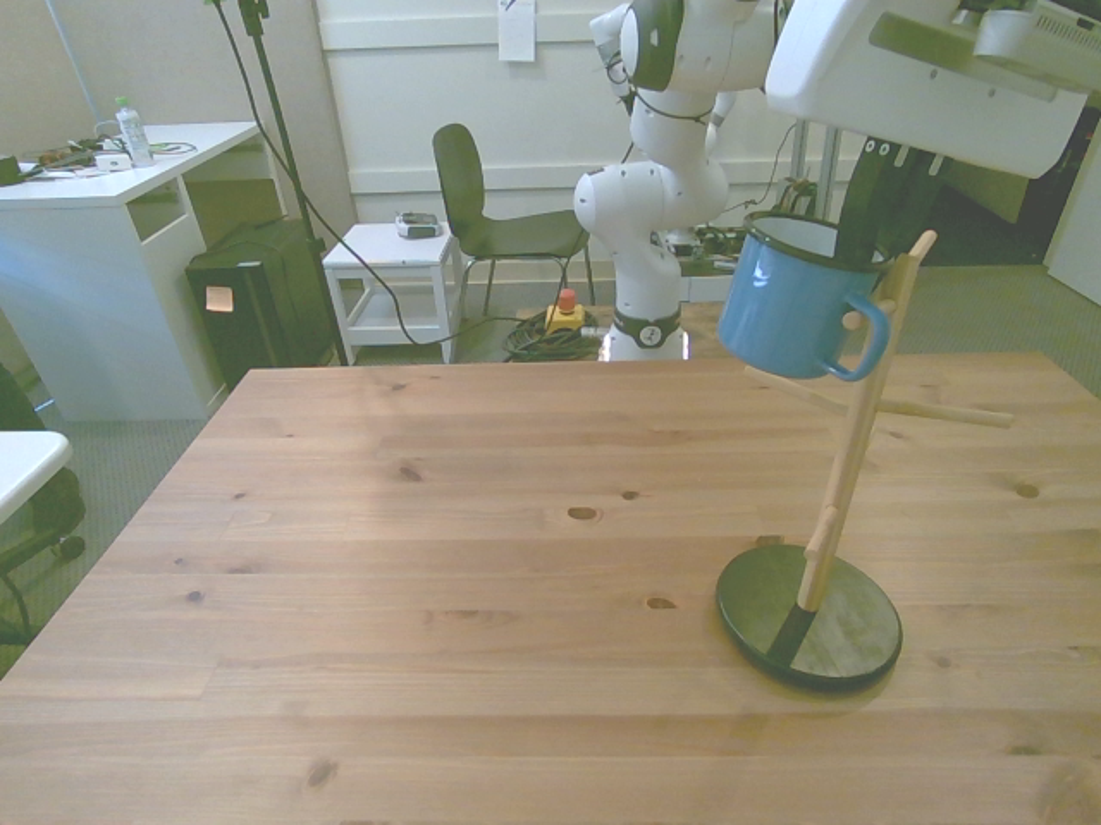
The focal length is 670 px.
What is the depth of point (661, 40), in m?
0.716
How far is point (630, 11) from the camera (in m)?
0.735
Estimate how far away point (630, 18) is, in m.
0.733
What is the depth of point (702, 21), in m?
0.710
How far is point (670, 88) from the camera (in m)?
0.770
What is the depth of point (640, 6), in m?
0.718
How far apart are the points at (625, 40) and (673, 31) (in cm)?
5.8
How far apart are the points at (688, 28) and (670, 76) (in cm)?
5.0
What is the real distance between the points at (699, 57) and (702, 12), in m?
0.042
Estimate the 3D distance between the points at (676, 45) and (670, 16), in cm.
3.0
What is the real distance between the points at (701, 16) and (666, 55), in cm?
5.0
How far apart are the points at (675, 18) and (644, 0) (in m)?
0.043
